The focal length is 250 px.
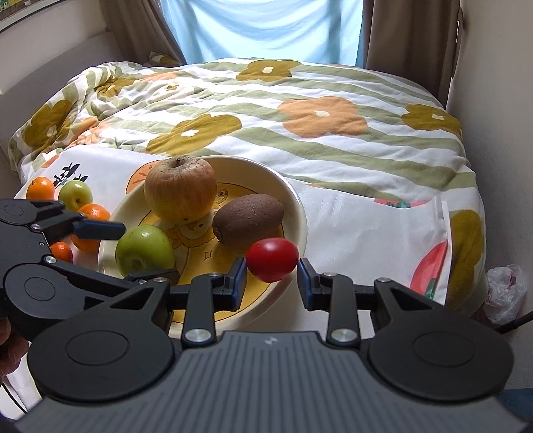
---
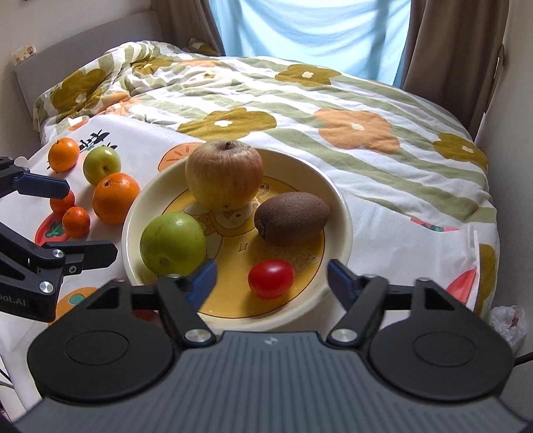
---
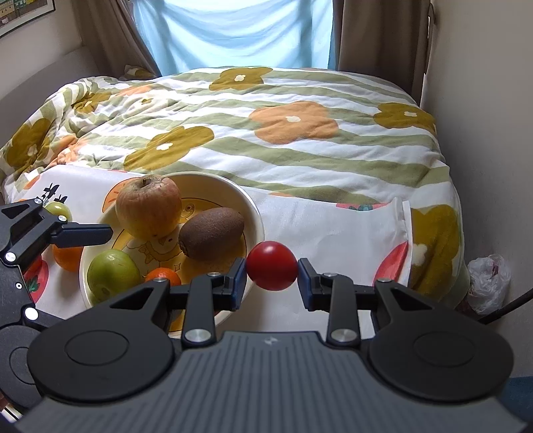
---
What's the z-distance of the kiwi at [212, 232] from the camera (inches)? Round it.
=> 8
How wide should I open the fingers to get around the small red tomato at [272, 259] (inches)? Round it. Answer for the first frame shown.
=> 1
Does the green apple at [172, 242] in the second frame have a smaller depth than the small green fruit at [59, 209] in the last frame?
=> Yes.
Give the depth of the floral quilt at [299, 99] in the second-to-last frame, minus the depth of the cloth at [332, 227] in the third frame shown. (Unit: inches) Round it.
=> 23
